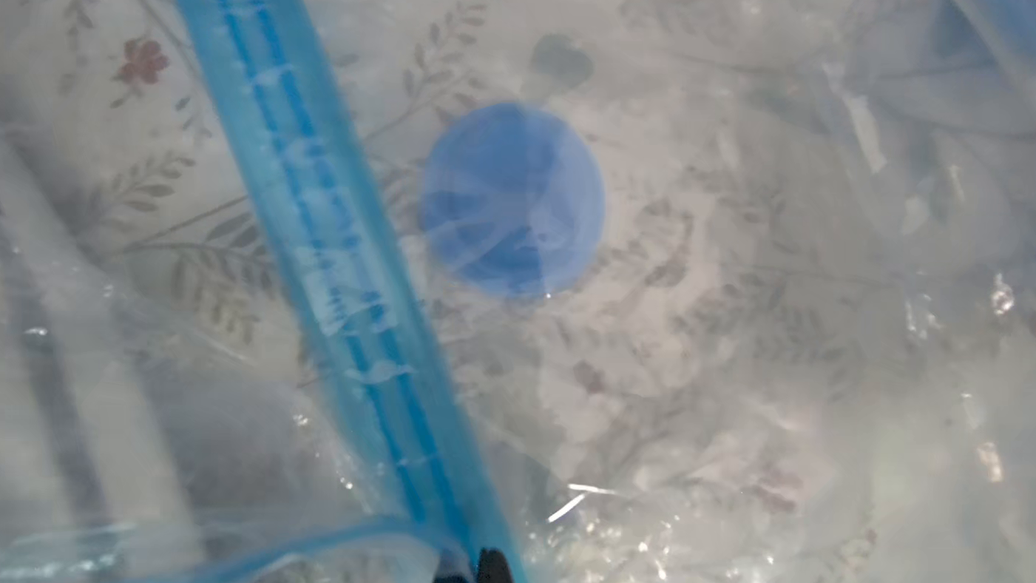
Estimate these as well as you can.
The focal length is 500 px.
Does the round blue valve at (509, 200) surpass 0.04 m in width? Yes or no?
yes
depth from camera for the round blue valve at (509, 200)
The camera is 6 in from the round blue valve at (509, 200).
